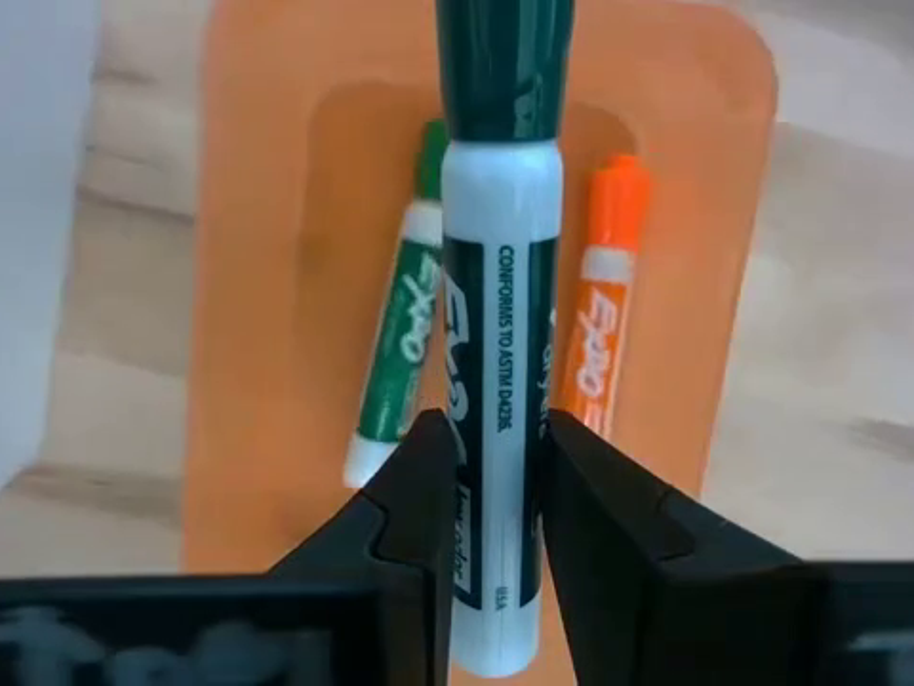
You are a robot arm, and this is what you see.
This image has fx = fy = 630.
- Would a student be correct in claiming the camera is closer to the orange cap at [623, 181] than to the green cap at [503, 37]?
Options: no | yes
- no
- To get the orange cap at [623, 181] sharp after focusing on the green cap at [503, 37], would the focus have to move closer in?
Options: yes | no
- no
